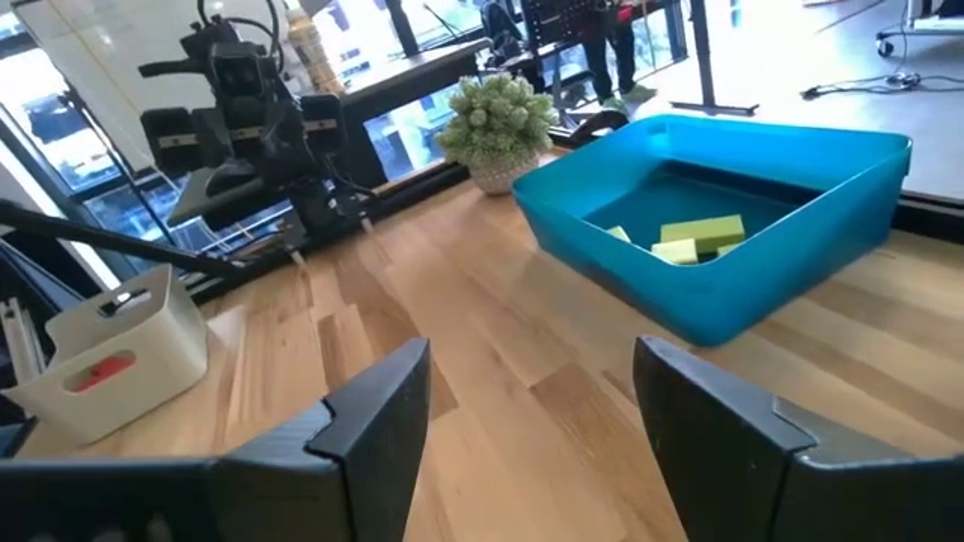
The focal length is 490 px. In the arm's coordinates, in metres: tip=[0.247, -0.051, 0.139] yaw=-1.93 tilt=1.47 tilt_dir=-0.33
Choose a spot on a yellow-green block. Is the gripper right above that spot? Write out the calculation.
Yellow-green block: at (717, 232)
Going straight down, the gripper lands: below the image
Offset right in the image ≈ 0.130 m
Offset up in the image ≈ 0.257 m
Image right, in the arm's axes = (cos(yaw), sin(yaw)) = (cos(-1.93), sin(-1.93)) = (-0.352, -0.936)
Image up, in the arm's axes = (-sin(yaw), cos(yaw)) = (0.936, -0.352)
Move = offset right × image right + offset up × image up = 0.130 × (-0.352, -0.936) + 0.257 × (0.936, -0.352) = (0.195, -0.212) m
New position = tip + move = (0.247, -0.051) + (0.195, -0.212) = (0.442, -0.263) m
Length of the move = √(0.195² + (-0.212)²) = 0.288 m
Lined up (within 0.02 m)? 0.288 ≥ 0.02, so no
